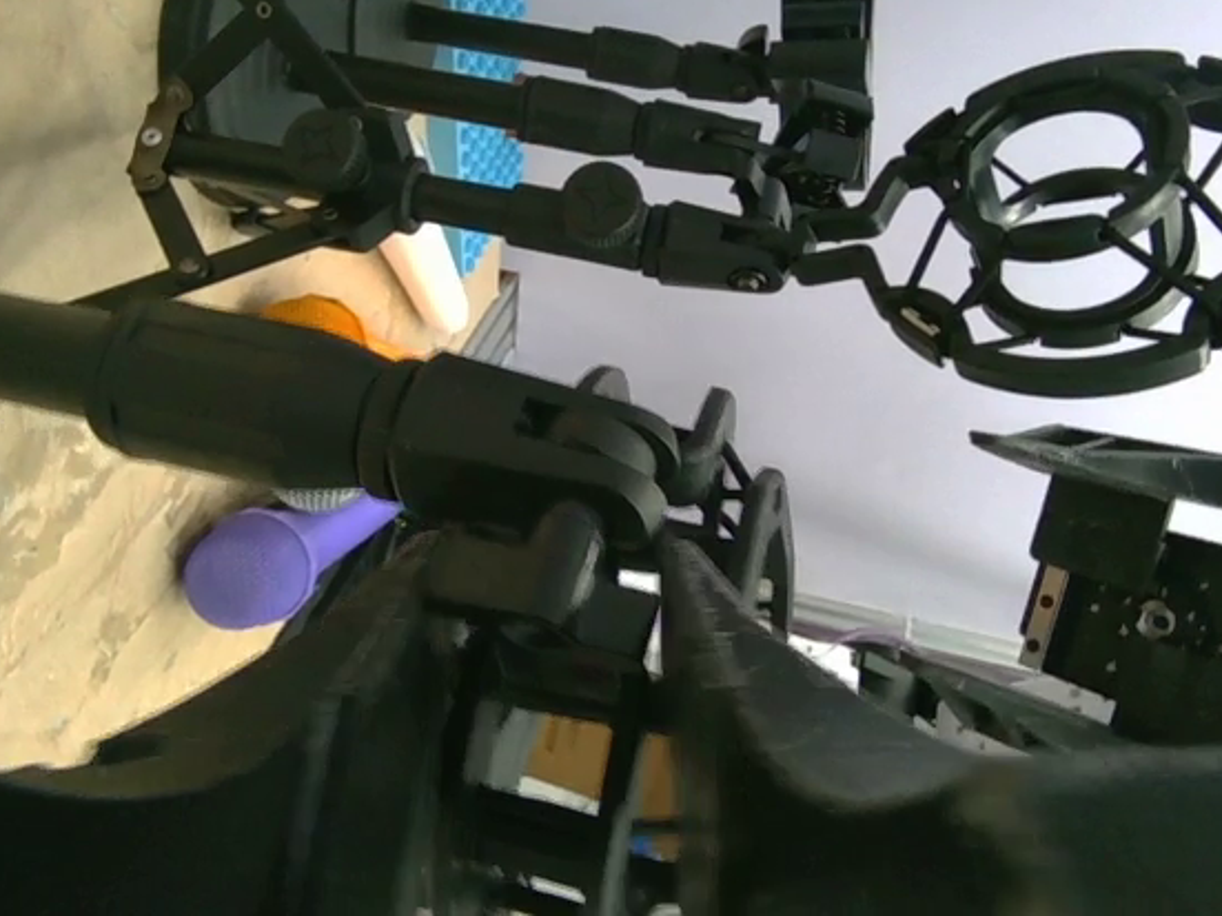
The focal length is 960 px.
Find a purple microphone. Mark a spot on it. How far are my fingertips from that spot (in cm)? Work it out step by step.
Where the fingertips would meet: at (553, 549), depth: about 14.8 cm
Purple microphone: at (260, 560), depth: about 38.0 cm
Forward = object depth - fingertip depth = 38.0 - 14.8 = 23.2 cm
Right of the fingertips: about -13.0 cm
Down from the fingertips: about 4.3 cm
Distance = sqrt(forward^2 + right^2 + down^2) = sqrt(23.2^2 + (-13.0)^2 + 4.3^2) = 26.9 cm
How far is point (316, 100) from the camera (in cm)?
37.7
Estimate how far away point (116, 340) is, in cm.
13.5
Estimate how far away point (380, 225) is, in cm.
26.5
